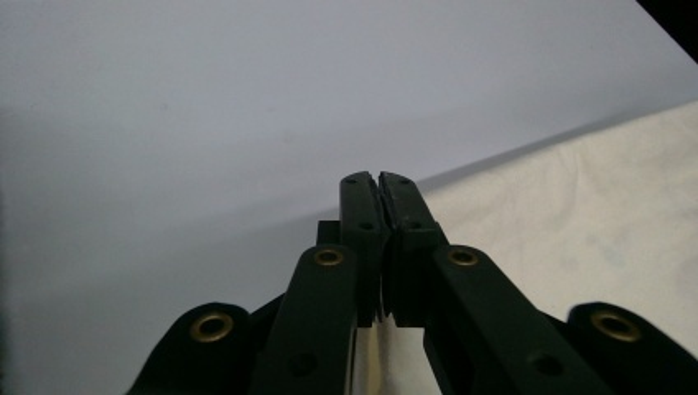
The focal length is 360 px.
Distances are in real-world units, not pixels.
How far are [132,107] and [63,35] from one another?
57 millimetres

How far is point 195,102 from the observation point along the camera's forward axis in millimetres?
185

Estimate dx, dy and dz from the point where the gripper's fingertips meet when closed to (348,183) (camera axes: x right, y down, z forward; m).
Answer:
(-0.010, -0.011, 0.000)

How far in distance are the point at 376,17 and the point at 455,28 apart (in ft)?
0.212

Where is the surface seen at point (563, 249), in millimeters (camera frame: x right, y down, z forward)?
(125, 30, 204)

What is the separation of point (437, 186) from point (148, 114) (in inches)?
6.10

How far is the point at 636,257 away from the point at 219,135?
25.4 centimetres

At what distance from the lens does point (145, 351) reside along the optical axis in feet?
0.435

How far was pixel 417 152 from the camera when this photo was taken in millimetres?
208

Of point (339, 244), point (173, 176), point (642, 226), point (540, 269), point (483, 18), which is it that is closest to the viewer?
point (339, 244)

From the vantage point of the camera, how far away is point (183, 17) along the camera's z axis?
20.9cm

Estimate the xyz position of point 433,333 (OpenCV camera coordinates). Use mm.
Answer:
(18, 29, 75)

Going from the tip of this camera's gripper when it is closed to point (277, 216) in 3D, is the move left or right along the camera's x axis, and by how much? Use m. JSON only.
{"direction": "left", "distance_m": 0.044}

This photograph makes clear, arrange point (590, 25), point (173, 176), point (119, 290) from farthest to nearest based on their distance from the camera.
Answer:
1. point (590, 25)
2. point (173, 176)
3. point (119, 290)

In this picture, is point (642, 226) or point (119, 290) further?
point (642, 226)

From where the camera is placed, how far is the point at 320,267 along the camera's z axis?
0.236 feet

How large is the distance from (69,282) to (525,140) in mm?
257

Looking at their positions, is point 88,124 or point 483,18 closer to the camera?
point 88,124

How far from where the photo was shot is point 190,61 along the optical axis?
0.643 ft

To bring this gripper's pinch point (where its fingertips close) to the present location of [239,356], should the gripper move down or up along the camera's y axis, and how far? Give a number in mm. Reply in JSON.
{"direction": "down", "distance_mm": 18}

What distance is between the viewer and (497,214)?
203 mm

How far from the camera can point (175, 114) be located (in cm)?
17.9

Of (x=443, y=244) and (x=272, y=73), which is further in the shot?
(x=272, y=73)

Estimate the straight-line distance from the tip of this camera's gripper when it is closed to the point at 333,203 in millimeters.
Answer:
70

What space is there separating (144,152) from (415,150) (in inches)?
5.58

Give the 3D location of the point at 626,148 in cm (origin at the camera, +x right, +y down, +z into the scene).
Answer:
(20.7, -3.6, 26.2)

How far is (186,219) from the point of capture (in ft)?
0.518
